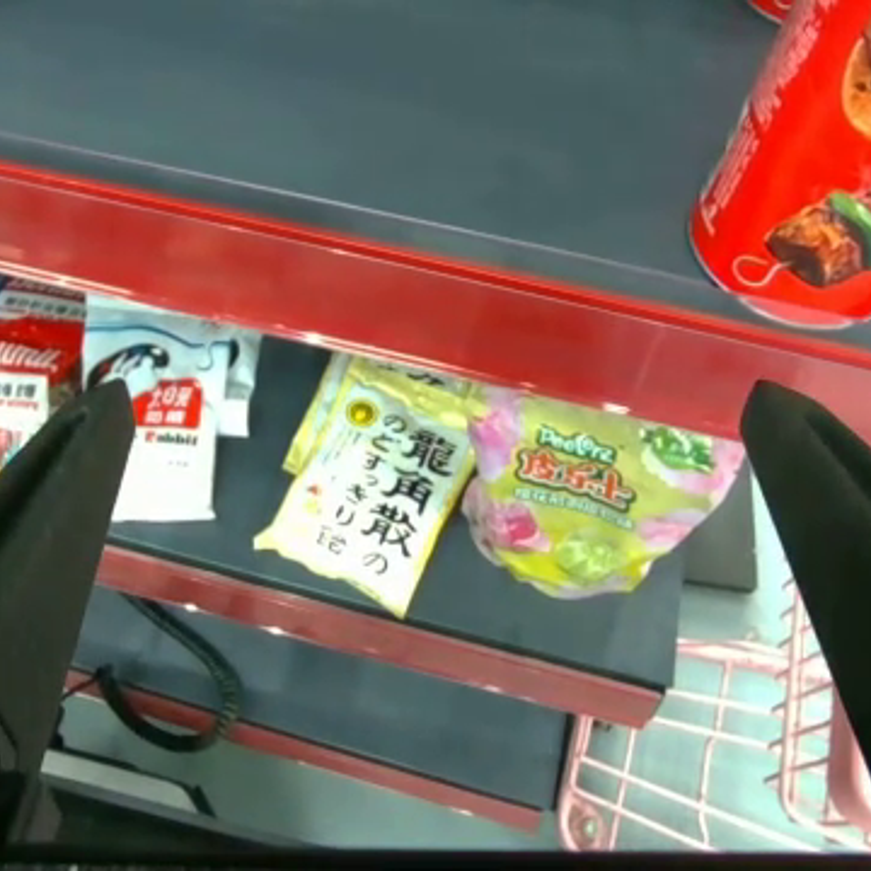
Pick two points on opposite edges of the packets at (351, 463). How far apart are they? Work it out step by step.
Actual size ≈ 14.4 cm
Edge pixels: (295, 438), (454, 509)
Size in pixels = √((454 − 295)² + (509 − 438)²) = 174 px
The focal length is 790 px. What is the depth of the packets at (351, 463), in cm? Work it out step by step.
Distance from the camera = focal length × actual size ÷ size in pixels = 790 × 14.4 ÷ 174 = 65.4 cm
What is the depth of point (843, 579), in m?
0.097
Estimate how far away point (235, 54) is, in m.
0.293
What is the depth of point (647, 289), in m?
0.239
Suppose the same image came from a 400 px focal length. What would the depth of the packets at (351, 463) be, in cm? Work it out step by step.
Distance from the camera = focal length × actual size ÷ size in pixels = 400 × 14.4 ÷ 174 = 33.1 cm
